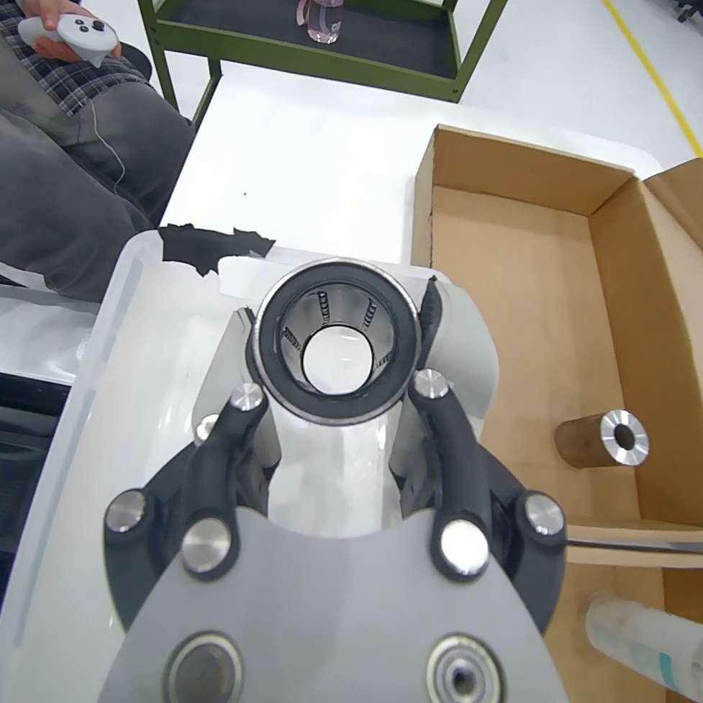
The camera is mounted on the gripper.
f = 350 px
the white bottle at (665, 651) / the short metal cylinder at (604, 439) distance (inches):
4.7
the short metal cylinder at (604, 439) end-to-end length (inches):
2.5
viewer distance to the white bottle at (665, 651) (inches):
6.4
